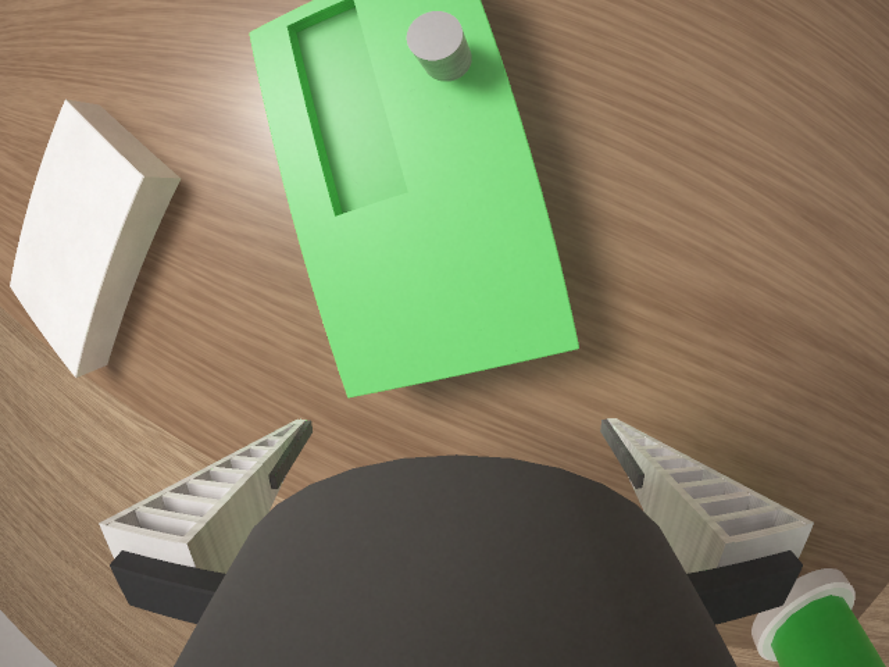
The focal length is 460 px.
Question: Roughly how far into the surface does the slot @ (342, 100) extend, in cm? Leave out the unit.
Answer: 1.0

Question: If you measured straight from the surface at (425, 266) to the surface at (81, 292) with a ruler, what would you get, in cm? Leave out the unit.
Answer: 24.1

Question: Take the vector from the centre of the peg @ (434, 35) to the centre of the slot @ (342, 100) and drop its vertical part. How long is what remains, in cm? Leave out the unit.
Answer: 4.7

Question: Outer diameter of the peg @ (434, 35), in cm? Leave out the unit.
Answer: 2.0

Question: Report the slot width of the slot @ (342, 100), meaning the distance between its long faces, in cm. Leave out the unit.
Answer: 3.3

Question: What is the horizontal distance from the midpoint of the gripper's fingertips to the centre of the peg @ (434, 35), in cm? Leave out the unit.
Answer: 13.1

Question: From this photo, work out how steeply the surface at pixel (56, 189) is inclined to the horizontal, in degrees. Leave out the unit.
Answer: 0

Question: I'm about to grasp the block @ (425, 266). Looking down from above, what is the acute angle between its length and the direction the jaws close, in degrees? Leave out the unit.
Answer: 75

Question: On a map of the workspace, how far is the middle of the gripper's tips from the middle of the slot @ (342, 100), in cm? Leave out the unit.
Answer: 12.9

